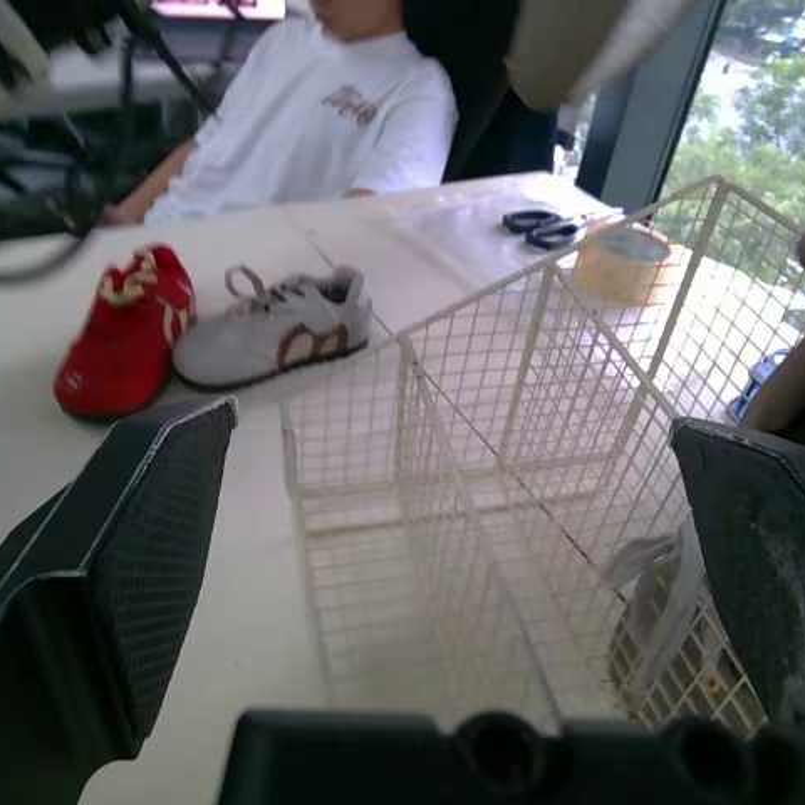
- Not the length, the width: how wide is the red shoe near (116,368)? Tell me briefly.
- Close to 0.062 metres.
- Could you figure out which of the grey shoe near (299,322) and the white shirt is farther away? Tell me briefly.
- The white shirt is farther.
